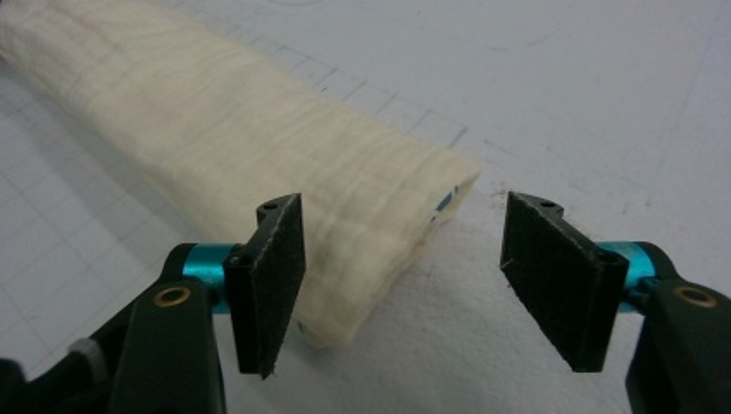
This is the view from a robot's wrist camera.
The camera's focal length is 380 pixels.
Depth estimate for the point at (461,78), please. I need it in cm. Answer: 19.1 cm
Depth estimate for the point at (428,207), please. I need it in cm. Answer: 9.6 cm
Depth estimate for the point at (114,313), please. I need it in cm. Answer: 12.7 cm
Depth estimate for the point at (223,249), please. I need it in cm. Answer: 7.8 cm
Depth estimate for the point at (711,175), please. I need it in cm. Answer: 14.9 cm
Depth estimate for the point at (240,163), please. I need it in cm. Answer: 11.9 cm
